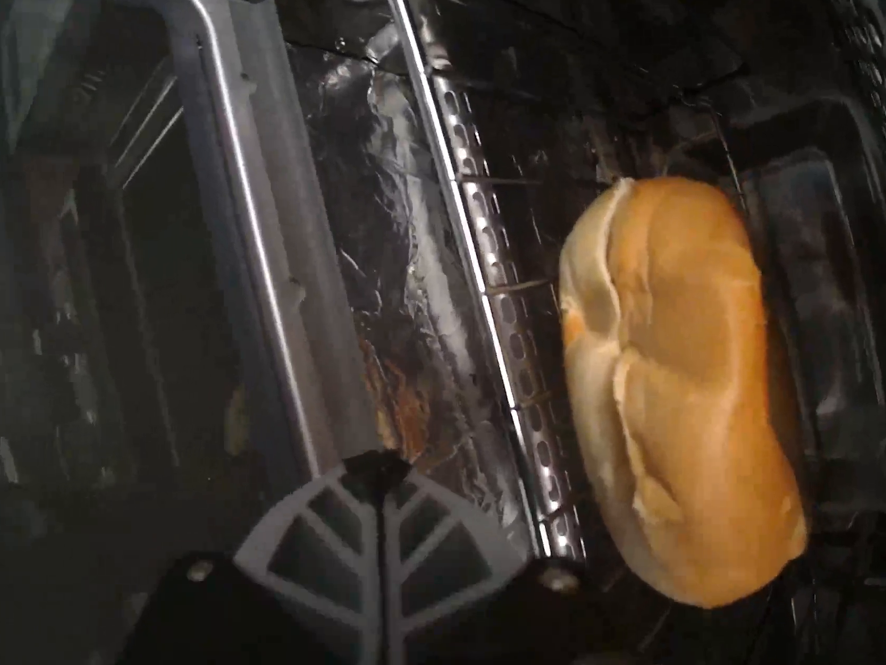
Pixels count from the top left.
Quick check: width of the golden bagel? Use a full sentence. Answer: Measured across, the golden bagel comes to 0.039 meters.
